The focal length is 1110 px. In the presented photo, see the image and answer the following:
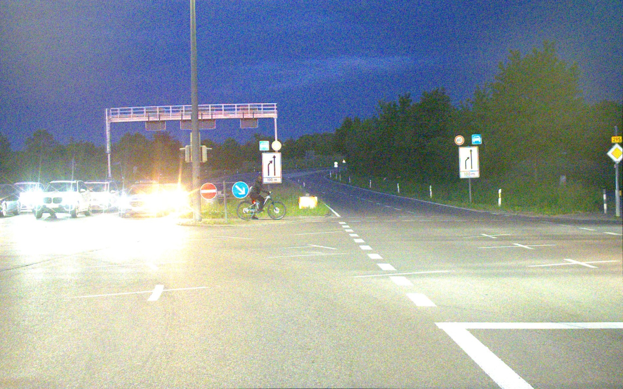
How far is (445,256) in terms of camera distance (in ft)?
77.1

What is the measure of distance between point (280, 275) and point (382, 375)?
1005 cm

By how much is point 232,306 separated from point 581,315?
4.26m

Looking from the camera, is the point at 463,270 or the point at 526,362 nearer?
the point at 526,362

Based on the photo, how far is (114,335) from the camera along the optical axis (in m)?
11.2

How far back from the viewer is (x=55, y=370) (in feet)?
30.0

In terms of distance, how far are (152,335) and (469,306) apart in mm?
4544

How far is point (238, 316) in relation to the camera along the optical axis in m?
12.9

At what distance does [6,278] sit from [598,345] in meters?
10.7

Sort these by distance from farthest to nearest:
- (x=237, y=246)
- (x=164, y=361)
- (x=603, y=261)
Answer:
(x=237, y=246)
(x=603, y=261)
(x=164, y=361)

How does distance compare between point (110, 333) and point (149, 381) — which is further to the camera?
point (110, 333)

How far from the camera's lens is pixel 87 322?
40.1 feet

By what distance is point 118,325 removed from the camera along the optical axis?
1202 centimetres

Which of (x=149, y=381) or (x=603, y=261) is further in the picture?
(x=603, y=261)

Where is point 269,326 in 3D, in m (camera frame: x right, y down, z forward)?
(-0.43, 1.45, 11.94)

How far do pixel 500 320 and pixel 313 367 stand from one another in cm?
380

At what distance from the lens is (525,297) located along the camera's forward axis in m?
15.3

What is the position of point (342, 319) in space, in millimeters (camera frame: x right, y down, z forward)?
(379, 1446, 12588)

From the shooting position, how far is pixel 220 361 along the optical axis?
9645mm

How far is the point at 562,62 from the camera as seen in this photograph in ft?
229

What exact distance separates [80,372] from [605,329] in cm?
567

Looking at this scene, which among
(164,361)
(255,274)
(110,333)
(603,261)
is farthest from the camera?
(603,261)

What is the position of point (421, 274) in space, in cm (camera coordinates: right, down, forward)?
(192, 142, 1905)
